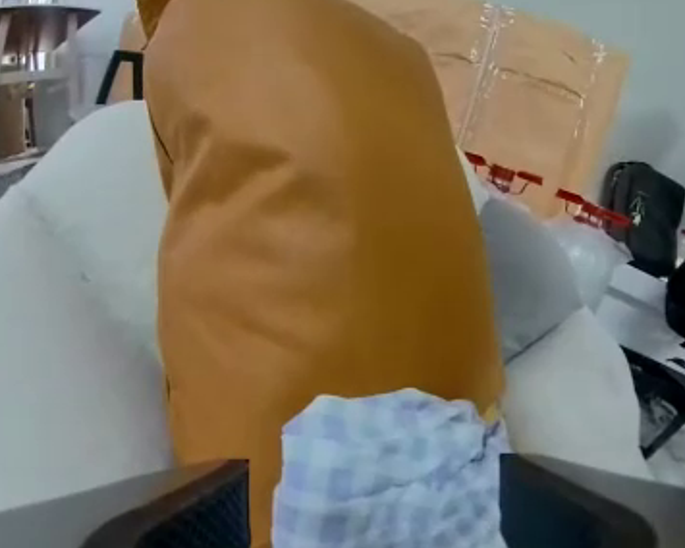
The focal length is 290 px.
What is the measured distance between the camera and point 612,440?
0.252 meters

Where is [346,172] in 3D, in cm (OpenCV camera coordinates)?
(0.2, -5.9, 16.6)

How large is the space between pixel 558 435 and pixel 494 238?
31.8 cm

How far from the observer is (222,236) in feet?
0.564

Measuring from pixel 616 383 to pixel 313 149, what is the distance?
49.9 cm

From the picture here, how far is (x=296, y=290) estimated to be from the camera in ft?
0.524

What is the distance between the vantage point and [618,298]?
0.775 metres

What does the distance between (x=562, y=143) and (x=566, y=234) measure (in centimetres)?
32.0

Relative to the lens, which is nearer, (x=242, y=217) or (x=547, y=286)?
(x=242, y=217)

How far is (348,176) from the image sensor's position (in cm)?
16.6

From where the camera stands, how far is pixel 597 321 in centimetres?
39.5

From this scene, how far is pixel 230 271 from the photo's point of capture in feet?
0.556

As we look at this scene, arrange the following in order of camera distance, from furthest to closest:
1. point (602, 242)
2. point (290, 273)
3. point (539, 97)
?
point (539, 97) > point (602, 242) > point (290, 273)

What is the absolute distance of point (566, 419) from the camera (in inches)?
11.62

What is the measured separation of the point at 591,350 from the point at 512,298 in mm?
159

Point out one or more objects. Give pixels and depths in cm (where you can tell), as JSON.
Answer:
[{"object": "blue-and-white checked cloth", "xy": [394, 533]}, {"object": "orange cushion", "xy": [307, 203], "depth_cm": 16.3}]

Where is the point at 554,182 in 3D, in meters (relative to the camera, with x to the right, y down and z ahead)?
(0.618, -0.293, 0.725)

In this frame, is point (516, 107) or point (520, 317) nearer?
point (520, 317)
